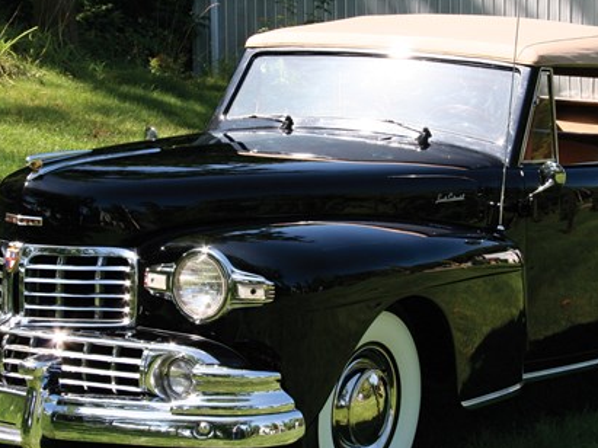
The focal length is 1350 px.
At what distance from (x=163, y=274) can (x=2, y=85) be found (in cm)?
864

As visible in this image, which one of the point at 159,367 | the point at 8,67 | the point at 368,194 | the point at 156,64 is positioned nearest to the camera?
the point at 159,367

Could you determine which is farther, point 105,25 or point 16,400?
point 105,25

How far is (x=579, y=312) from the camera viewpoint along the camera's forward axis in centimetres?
495

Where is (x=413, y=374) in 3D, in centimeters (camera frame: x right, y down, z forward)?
(36, 47, 423)

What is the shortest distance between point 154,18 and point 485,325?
570 inches

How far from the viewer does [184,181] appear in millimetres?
4118

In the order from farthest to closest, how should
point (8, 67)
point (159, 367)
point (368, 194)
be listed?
point (8, 67) → point (368, 194) → point (159, 367)

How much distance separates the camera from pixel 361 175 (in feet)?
14.4

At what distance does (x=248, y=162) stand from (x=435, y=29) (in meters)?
1.19

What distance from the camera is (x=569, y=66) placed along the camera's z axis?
5.05 m

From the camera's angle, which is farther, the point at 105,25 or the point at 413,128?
the point at 105,25

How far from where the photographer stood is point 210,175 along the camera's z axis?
4202 millimetres

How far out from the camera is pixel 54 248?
13.1 ft

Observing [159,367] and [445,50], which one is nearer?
[159,367]

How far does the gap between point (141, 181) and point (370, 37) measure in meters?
1.43

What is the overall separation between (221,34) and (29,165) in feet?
44.9

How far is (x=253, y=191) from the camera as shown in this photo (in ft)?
13.6

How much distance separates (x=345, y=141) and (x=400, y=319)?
836 millimetres

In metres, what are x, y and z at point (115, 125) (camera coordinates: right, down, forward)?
(-1.55, -0.83, 11.44)

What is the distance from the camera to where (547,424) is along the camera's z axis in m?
4.92

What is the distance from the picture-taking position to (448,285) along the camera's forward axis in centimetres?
417

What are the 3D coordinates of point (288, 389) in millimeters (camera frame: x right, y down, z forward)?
(-28, 453, 3716)
